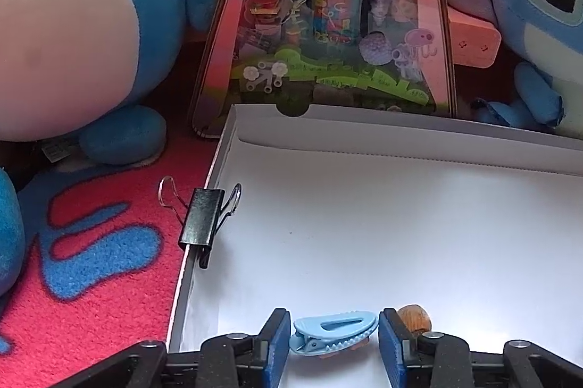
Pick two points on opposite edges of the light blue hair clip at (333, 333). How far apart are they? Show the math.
Actual span: about 1.6 cm
Opposite edges: (331, 315), (335, 352)
Span in the image = sqrt((335 - 331)^2 + (352 - 315)^2) = 37 px
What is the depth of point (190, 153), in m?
0.246
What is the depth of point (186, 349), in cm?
14.7
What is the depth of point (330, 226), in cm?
21.6
